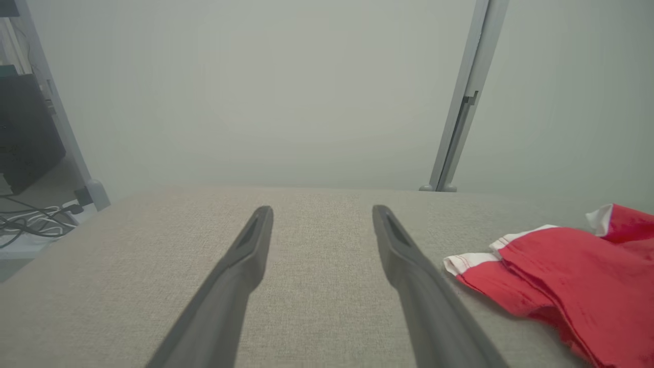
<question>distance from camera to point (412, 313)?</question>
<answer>It's about 6.8cm away.</answer>
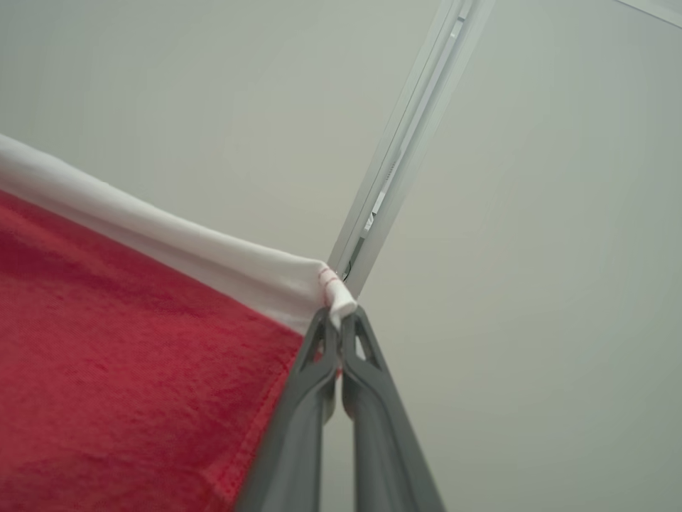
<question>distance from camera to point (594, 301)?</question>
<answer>It's about 54.4cm away.</answer>
